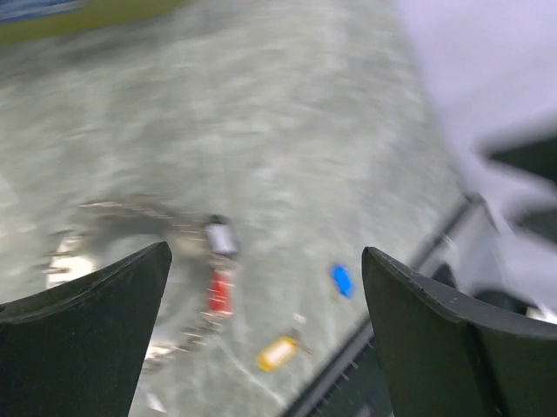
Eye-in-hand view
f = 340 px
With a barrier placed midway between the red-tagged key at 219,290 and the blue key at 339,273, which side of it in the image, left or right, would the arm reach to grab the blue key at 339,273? right
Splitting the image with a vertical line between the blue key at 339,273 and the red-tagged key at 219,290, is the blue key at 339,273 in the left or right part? right
